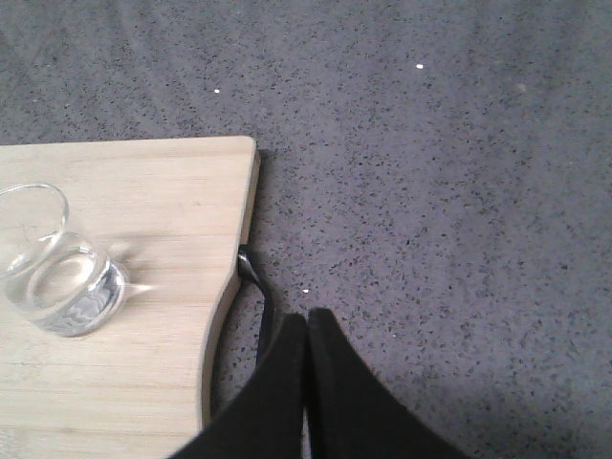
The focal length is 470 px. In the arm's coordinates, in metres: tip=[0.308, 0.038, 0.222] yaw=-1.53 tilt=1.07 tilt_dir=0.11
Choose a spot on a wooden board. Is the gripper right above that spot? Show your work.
Wooden board: at (144, 191)
Going straight down, the gripper lands at: (346, 457)
Offset right in the image: about -0.105 m
Offset up in the image: about 0.142 m
Image right, in the arm's axes = (cos(yaw), sin(yaw)) = (cos(-1.53), sin(-1.53)) = (0.041, -0.999)
Image up, in the arm's axes = (-sin(yaw), cos(yaw)) = (0.999, 0.041)
Move = offset right * image right + offset up * image up = -0.105 * (0.041, -0.999) + 0.142 * (0.999, 0.041) = (0.138, 0.111) m
Goal = tip + move = (0.308, 0.038) + (0.138, 0.111) = (0.446, 0.149) m
Distance to move = sqrt(0.138^2 + 0.111^2) = 0.177 m
Lined up (within 0.02 m)? 0.177 >= 0.02, so no
